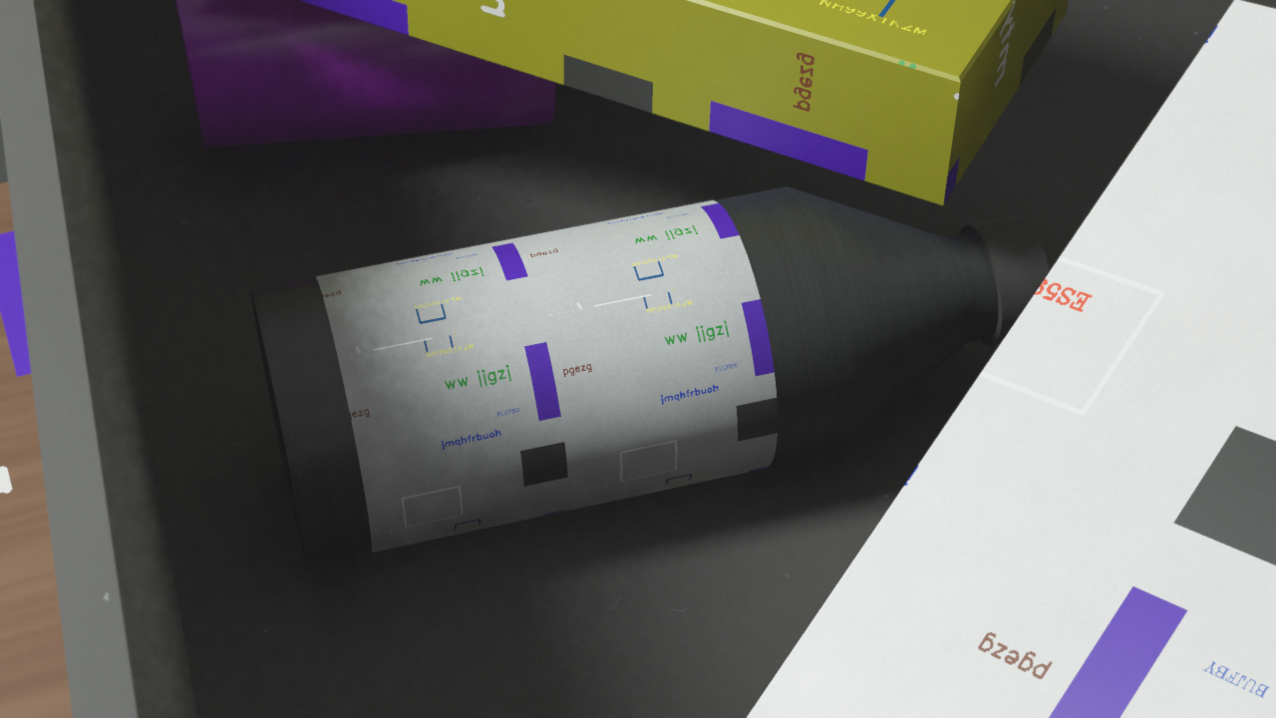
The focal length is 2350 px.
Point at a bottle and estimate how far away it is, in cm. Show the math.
Location: (613, 359)
Endpoints: (635, 215), (689, 484)
Span in the image = sqrt((689 - 635)^2 + (484 - 215)^2) = 274 px
Real span: about 6.3 cm
Depth = focal length * real span / span in the image = 2350 * 6.3 / 274 = 54.0 cm
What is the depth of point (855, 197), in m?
0.645
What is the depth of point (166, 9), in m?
0.716
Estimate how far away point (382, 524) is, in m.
0.524
